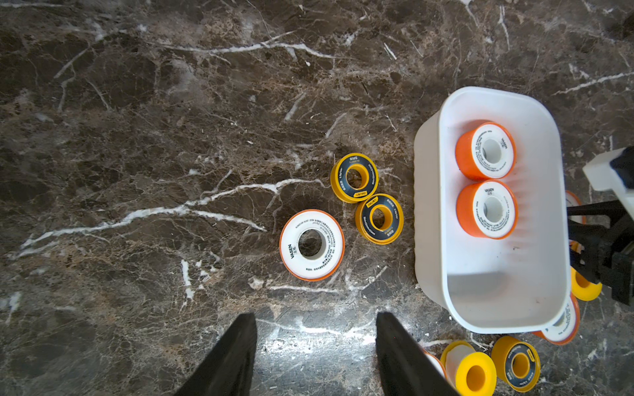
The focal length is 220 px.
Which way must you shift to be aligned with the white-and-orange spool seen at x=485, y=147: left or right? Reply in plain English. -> In the photo, the white-and-orange spool seen at x=485, y=147 is found to the right of the gripper.
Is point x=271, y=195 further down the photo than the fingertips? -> No.
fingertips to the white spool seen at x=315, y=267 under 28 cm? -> yes
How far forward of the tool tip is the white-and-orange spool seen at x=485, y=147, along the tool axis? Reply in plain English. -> Moving straight along its axis, the tool tip reaches the level of the white-and-orange spool seen at x=485, y=147 after 23.4 cm.
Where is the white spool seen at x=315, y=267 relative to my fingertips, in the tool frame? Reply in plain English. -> The hand-frame displacement from the fingertips to the white spool seen at x=315, y=267 is 0.1 cm to the right, 8.2 cm down and 11.9 cm forward.
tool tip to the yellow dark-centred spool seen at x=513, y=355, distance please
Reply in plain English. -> Right now, the yellow dark-centred spool seen at x=513, y=355 is 34.3 cm from the gripper tips.
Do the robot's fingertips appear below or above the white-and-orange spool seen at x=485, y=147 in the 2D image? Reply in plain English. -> In the 2D image, the robot's fingertips are below the white-and-orange spool seen at x=485, y=147.
